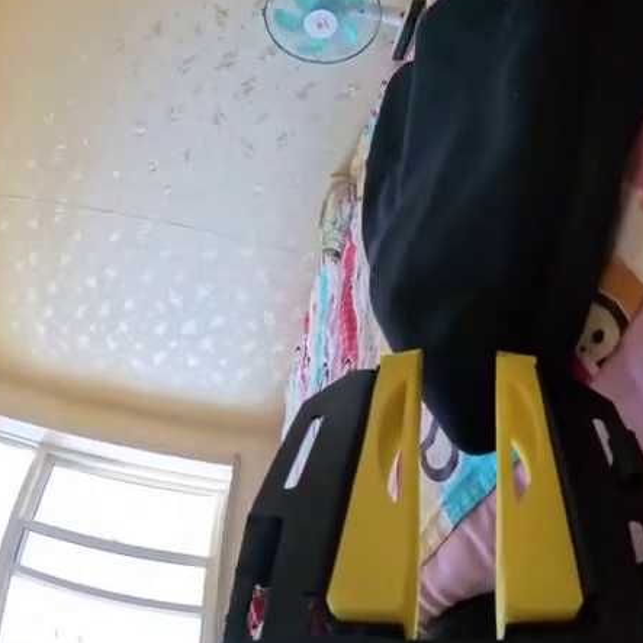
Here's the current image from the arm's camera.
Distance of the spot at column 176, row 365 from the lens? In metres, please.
Around 2.540 m
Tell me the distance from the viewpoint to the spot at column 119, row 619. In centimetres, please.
Around 186.5 cm
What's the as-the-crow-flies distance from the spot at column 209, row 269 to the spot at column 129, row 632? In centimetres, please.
Around 203.4 cm
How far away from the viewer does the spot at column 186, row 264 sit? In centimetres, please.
Around 213.6 cm
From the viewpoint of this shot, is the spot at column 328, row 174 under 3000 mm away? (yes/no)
Yes
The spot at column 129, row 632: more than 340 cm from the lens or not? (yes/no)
No
